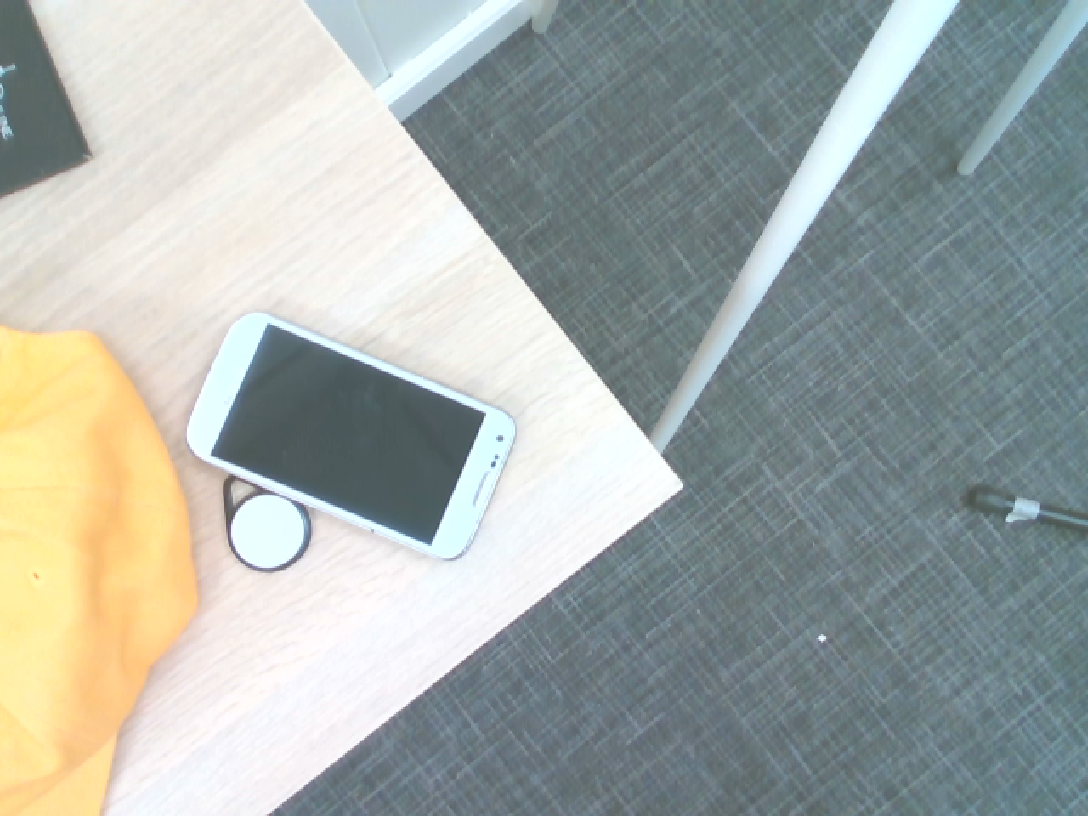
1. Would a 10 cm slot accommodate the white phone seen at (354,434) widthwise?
Yes.
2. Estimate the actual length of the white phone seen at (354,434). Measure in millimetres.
128 mm.
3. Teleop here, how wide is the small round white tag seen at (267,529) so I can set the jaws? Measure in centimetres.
3.6 cm.
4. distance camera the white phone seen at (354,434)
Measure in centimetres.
43.0 cm.
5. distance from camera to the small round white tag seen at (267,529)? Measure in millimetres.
432 mm.
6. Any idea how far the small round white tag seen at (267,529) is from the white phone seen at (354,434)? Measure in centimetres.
5.4 cm.
